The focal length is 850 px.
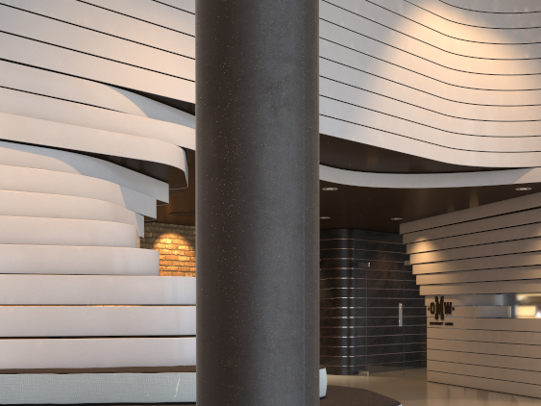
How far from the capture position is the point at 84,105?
6.25 m

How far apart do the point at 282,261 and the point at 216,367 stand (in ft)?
1.18

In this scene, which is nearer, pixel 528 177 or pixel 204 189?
pixel 204 189

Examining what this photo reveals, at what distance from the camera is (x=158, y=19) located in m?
6.81

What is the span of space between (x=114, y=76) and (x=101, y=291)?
2.08 m

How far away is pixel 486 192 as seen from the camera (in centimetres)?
1085

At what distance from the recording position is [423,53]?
31.1 ft

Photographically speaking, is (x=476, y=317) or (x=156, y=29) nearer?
(x=156, y=29)

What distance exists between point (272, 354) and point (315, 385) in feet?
0.64

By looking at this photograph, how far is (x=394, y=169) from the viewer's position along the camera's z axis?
10.2 metres

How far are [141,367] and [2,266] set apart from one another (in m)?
1.06

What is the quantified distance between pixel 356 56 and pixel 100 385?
515cm

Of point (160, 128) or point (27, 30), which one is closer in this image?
point (27, 30)

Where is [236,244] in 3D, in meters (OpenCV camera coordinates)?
(-0.10, 0.12, 2.42)

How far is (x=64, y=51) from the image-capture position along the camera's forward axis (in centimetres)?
618

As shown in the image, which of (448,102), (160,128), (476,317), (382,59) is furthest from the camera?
(476,317)

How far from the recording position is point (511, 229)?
38.0ft

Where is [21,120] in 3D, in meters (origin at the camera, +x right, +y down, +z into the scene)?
(-1.64, -0.53, 5.81)

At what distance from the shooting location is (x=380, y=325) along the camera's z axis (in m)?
15.1

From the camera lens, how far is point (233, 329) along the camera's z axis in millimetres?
2389

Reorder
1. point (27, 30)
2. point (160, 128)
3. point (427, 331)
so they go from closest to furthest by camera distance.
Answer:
1. point (27, 30)
2. point (160, 128)
3. point (427, 331)

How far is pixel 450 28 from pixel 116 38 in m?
4.71

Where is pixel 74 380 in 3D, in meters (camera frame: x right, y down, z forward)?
(-1.02, 0.92, 4.38)
